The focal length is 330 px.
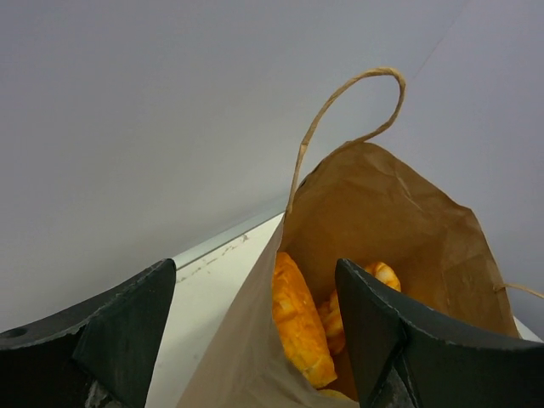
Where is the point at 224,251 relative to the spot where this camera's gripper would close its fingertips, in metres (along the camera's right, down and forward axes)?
(-0.081, 0.050, 0.412)

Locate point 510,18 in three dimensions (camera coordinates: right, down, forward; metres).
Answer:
(0.468, -0.379, 0.659)

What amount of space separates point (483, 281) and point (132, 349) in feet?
0.978

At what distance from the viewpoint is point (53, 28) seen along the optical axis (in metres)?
0.193

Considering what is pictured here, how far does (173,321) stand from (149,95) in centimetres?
30.2

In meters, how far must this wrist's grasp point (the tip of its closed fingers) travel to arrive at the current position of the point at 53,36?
0.184

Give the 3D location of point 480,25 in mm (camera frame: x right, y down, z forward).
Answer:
(429, -382, 691)

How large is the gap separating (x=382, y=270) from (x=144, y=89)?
0.916 feet

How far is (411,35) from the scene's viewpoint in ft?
1.953

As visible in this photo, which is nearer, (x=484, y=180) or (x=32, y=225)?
(x=32, y=225)

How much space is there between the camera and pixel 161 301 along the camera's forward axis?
12.8 cm

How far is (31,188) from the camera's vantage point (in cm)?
25.8

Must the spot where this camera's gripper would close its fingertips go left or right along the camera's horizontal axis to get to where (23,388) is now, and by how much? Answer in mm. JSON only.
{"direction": "left", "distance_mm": 35}

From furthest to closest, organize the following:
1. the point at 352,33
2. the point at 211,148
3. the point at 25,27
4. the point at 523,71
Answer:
the point at 523,71 → the point at 352,33 → the point at 211,148 → the point at 25,27

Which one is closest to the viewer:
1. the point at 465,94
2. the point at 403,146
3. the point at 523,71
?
the point at 523,71

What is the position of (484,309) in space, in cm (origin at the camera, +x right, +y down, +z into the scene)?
(18.0, 8.9, 28.4)

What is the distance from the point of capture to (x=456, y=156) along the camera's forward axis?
79.7cm

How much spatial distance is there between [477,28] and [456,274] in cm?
64.1

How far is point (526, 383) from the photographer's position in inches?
1.74

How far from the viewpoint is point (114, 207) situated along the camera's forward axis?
0.348m

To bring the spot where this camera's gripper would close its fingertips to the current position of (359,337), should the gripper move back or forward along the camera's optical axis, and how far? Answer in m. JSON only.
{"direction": "back", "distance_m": 0.039}

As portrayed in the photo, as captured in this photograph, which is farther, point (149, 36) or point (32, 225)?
point (32, 225)

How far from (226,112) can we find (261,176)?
202 mm

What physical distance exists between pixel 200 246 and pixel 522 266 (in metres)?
0.750

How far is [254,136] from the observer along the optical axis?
0.450 metres

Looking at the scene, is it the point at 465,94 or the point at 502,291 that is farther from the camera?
the point at 465,94

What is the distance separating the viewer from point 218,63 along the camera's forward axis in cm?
30.7
